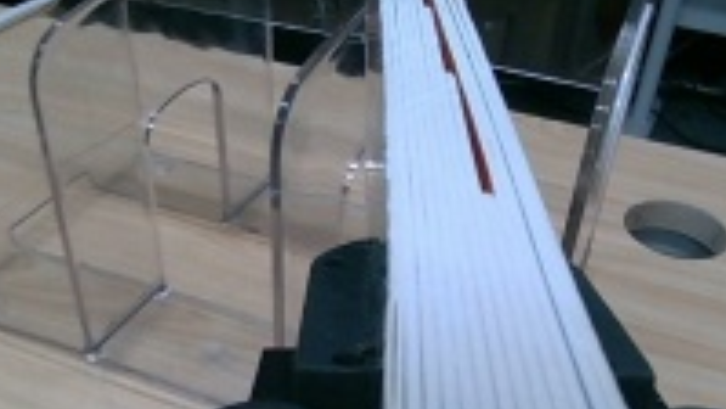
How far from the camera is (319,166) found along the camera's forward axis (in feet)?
0.795

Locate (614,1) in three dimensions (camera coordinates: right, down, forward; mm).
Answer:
(93, -75, 301)

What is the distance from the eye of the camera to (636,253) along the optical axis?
0.363 m

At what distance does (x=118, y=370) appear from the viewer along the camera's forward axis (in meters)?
0.295

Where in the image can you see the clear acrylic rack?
(151,191)

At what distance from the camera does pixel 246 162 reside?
359mm

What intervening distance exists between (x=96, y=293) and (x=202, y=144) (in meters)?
0.170

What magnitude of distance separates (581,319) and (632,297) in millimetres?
285

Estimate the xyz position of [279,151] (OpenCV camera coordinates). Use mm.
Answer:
(-22, -14, 214)

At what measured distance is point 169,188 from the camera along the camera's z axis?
1.313ft

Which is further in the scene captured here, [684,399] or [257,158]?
[257,158]

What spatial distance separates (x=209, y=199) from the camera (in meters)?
0.391

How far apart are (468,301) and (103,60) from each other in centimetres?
22.3

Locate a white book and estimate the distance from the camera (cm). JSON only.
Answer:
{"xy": [479, 301], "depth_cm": 7.3}

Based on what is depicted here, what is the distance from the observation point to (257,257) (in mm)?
356

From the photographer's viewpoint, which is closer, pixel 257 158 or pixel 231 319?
pixel 231 319

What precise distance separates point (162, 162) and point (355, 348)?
0.355 metres

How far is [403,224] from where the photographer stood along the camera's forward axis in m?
0.085

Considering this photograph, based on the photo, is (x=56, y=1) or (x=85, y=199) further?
(x=56, y=1)
